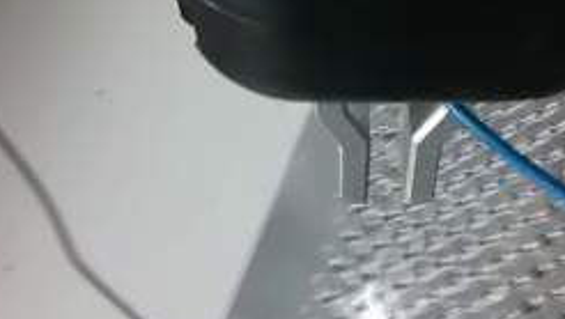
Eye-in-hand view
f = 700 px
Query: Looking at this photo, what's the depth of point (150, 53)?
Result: 56.0 cm
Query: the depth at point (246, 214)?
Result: 46.2 cm
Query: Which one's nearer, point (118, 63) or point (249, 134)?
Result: point (249, 134)
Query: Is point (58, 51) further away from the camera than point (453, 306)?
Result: yes
